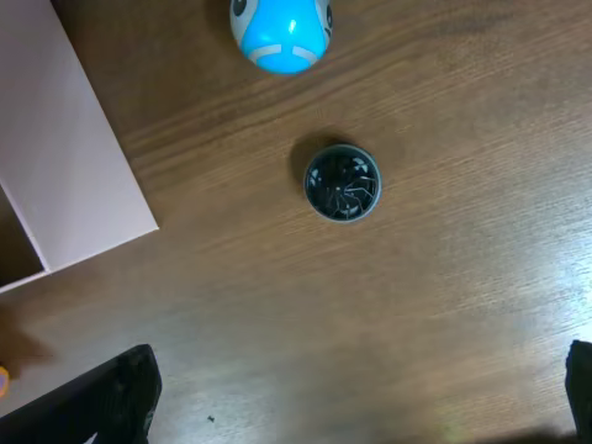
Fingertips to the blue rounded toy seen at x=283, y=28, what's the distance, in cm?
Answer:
19
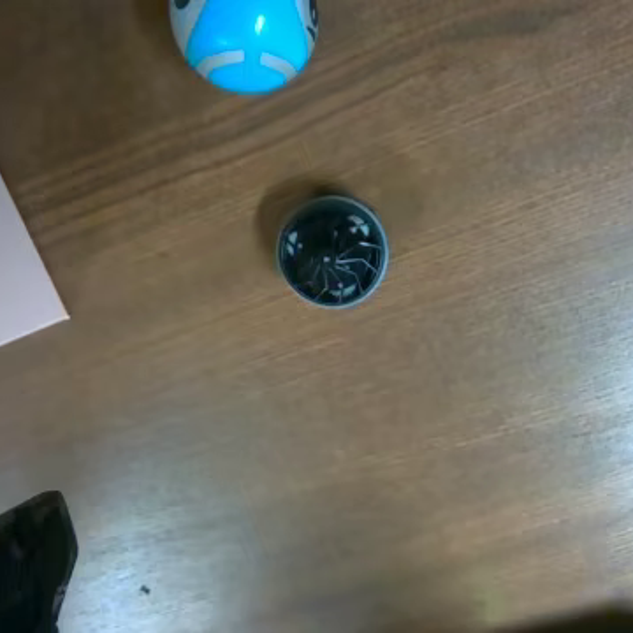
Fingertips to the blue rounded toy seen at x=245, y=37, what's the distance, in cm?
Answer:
19
